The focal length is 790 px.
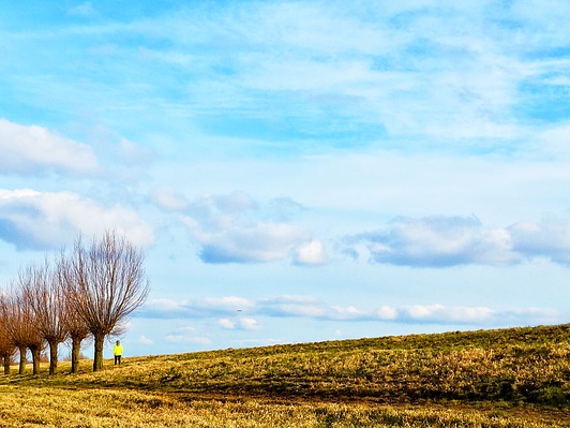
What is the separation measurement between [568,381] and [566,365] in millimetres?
2163

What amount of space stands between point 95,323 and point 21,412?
120ft

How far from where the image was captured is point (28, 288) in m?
71.8

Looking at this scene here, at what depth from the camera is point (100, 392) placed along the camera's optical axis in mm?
36716

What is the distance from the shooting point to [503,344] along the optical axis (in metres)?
37.5

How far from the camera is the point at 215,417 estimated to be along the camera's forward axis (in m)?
22.4

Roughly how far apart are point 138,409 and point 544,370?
13895 mm

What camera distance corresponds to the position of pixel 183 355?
76.2 meters

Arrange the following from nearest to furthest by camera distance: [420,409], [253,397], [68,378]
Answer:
[420,409] → [253,397] → [68,378]

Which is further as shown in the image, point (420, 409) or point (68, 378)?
point (68, 378)

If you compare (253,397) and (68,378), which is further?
(68,378)

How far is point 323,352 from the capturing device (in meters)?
48.6

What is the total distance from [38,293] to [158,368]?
23067 mm

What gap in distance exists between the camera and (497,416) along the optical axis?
2129 cm

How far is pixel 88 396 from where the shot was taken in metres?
33.4

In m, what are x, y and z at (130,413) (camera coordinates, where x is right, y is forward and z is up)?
(-4.90, 24.36, -6.30)

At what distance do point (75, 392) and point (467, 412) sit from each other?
2186 cm

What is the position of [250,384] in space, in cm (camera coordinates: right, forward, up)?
(-168, 3626, -787)

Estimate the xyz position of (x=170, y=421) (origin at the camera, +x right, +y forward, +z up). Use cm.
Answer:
(-318, 2152, -574)

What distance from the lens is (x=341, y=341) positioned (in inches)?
2461

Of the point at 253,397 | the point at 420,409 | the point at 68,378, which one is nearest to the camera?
the point at 420,409

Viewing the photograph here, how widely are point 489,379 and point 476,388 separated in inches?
48.8
